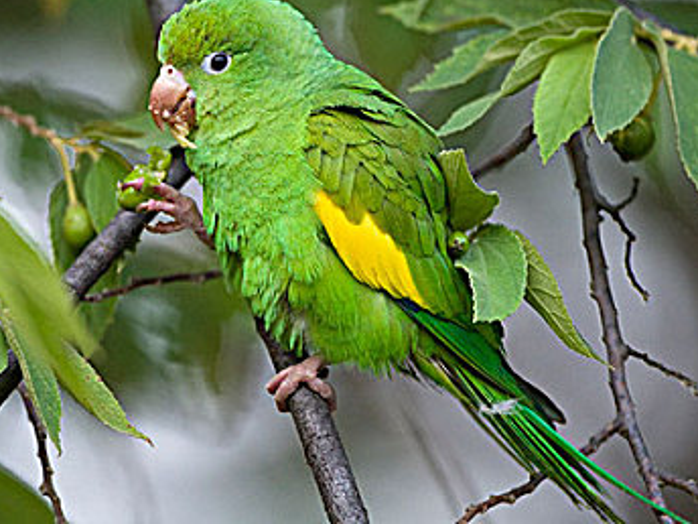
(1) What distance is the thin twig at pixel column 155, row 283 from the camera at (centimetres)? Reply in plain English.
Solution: The thin twig at pixel column 155, row 283 is at a depth of 61.9 cm.
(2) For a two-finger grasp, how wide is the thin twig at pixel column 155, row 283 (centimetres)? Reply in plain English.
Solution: The real width of the thin twig at pixel column 155, row 283 is roughly 0.3 cm.
